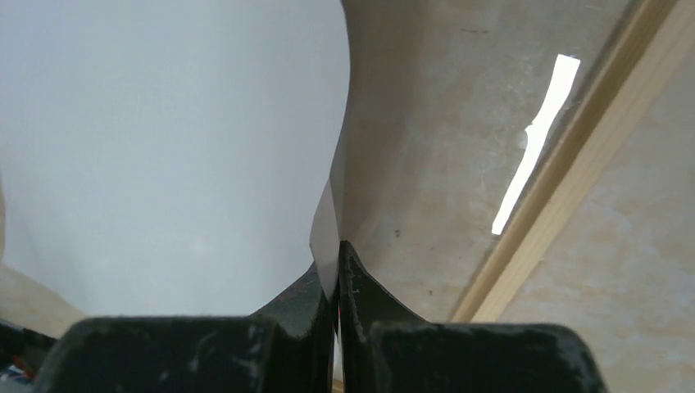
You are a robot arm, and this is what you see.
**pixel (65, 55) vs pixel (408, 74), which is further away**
Comparing how far pixel (65, 55) and pixel (408, 74) are from the camera, the farther is pixel (65, 55).

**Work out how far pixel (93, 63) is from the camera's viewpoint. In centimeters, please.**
Looking through the camera, pixel (93, 63) is about 23 cm away.

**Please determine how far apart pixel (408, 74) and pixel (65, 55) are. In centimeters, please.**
The distance of pixel (408, 74) from pixel (65, 55) is about 23 cm.

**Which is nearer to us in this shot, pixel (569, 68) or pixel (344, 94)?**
Between pixel (569, 68) and pixel (344, 94), the one more in the foreground is pixel (569, 68).

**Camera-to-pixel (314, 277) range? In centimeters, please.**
The distance between the camera and pixel (314, 277) comes out to 10 cm.

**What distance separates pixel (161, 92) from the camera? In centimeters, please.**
In camera coordinates, pixel (161, 92) has a depth of 23 cm.

